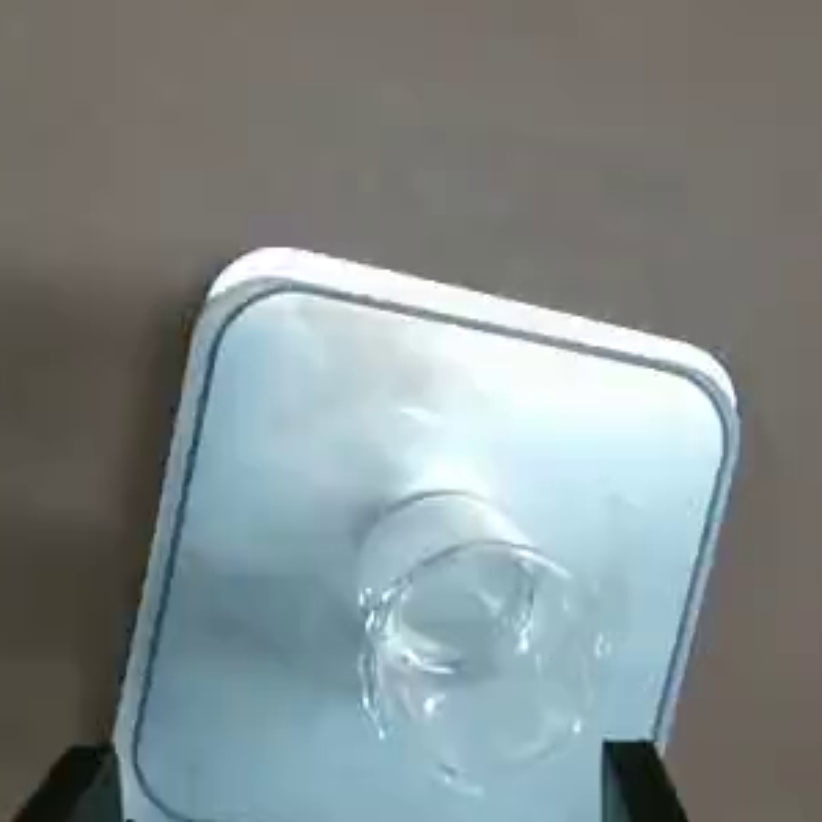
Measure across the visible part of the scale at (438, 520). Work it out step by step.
Physical size ~ 14.2 cm
Opposite edges: (141, 601), (671, 711)
Apparent size = sqrt((671 - 141)**2 + (711 - 601)**2) = 541 px
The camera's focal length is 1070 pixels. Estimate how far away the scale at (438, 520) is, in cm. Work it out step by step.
Distance from the camera = focal length * physical size / apparent size = 1070 * 14.2 / 541 = 28.1 cm
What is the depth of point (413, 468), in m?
0.266
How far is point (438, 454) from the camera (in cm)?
26.6
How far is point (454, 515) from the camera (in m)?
0.267
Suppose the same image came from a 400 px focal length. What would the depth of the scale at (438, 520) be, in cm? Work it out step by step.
Distance from the camera = focal length * physical size / apparent size = 400 * 14.2 / 541 = 10.5 cm
